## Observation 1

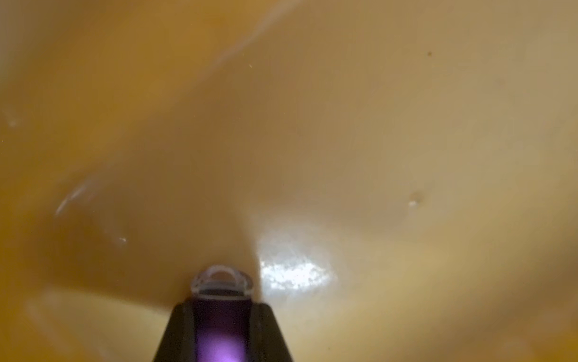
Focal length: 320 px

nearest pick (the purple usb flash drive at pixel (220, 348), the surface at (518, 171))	purple usb flash drive at pixel (220, 348)
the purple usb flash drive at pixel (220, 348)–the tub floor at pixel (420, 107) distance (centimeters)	7.8
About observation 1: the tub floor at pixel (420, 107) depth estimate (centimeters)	9.2
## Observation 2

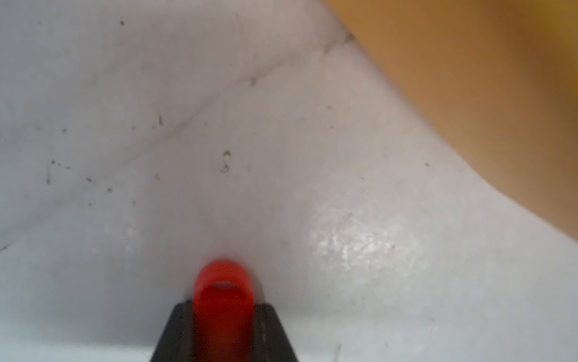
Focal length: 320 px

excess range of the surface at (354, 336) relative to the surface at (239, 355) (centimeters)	2.0
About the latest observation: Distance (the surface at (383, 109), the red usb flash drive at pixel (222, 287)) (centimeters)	6.1
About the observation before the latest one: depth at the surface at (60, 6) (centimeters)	6.3
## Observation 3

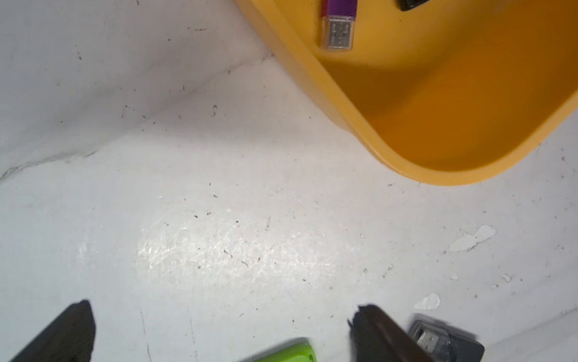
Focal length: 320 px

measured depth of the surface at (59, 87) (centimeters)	13.8
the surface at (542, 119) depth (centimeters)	14.5
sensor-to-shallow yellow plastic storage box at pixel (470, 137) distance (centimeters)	15.8
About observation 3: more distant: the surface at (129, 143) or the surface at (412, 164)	surface at (129, 143)
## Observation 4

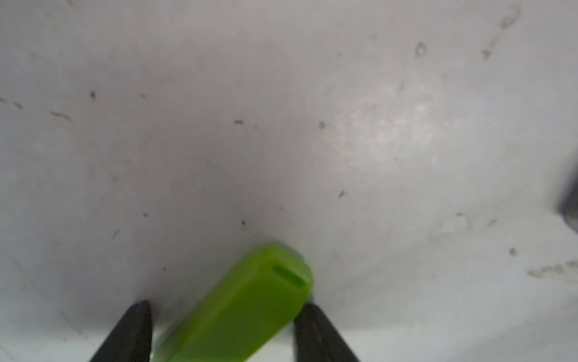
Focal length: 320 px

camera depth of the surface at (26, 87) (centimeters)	5.6
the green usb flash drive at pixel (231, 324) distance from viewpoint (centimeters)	8.9
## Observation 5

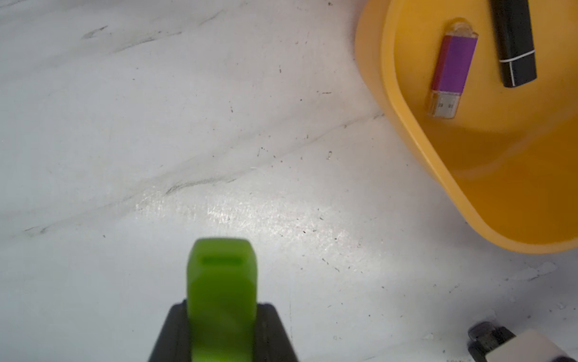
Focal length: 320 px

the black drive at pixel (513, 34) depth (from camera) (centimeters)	20.5
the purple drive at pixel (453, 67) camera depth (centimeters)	20.6
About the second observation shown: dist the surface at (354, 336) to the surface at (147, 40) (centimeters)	9.9
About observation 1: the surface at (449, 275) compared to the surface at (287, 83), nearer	surface at (287, 83)
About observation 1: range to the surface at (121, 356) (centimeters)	10.0
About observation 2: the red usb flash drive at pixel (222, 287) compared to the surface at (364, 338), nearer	red usb flash drive at pixel (222, 287)
